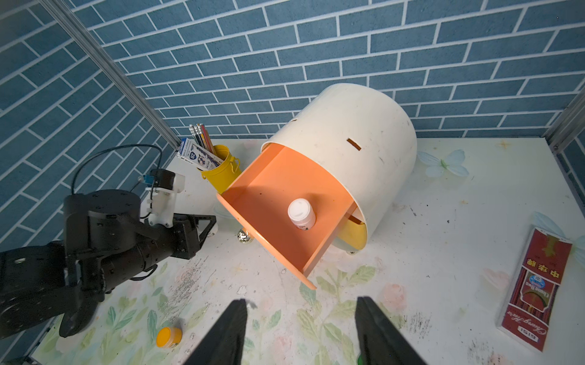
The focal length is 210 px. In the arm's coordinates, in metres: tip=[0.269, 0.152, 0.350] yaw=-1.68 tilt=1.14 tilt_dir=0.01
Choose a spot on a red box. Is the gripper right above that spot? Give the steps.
Red box: at (525, 316)
Spot straight below the gripper: (344, 347)
Error right in the picture ~ 0.284 m
Error up in the picture ~ 0.037 m
Picture right, in the arm's axes = (cos(yaw), sin(yaw)) = (cos(-1.68), sin(-1.68)) = (-0.109, -0.994)
Picture up, in the arm's axes = (-sin(yaw), cos(yaw)) = (0.994, -0.109)
Move = error right * picture right + error up * picture up = 0.284 * (-0.109, -0.994) + 0.037 * (0.994, -0.109) = (0.006, -0.286) m
New position = tip + move = (0.269, 0.152) + (0.006, -0.286) = (0.275, -0.134) m
Distance to move = sqrt(0.006**2 + (-0.286)**2) = 0.286 m
Lined up (within 0.02 m)? 0.286 >= 0.02, so no
